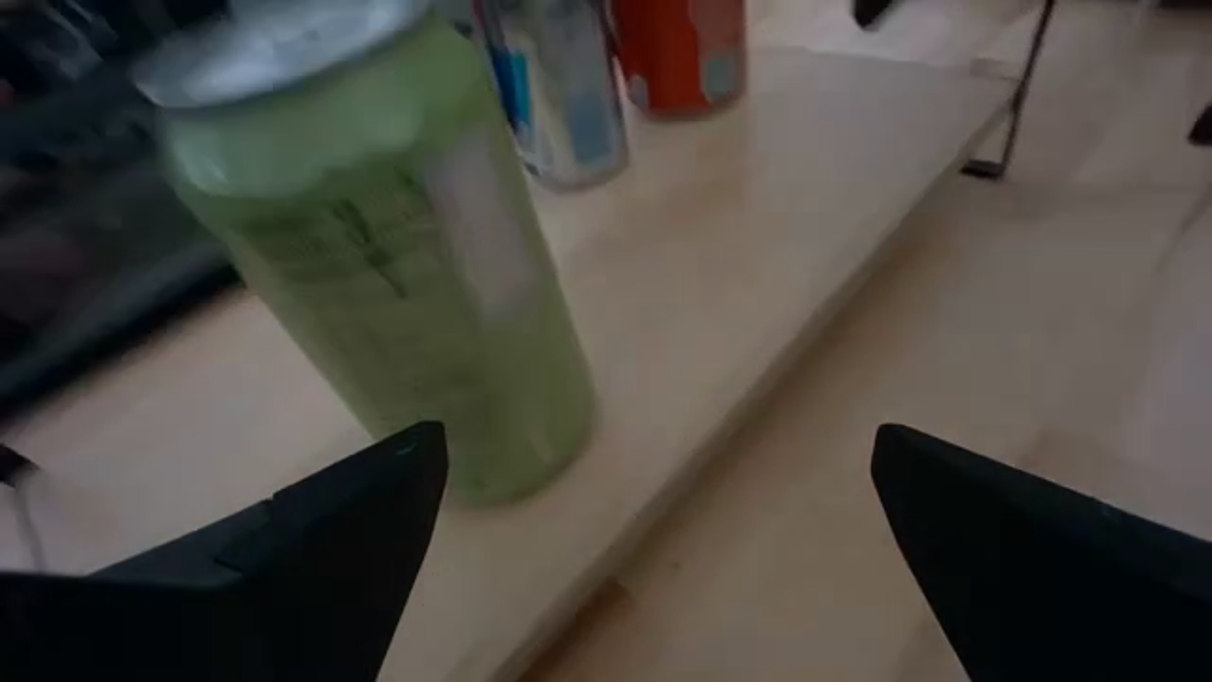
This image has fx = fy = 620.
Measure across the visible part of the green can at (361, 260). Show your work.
Physical size ≈ 6.4 cm
Edge pixels: (262, 297), (529, 199)
Apparent size = √((529 - 262)² + (297 - 199)²) = 284 px
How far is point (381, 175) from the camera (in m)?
0.116
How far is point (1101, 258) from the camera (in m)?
0.256
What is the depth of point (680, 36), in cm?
28.3
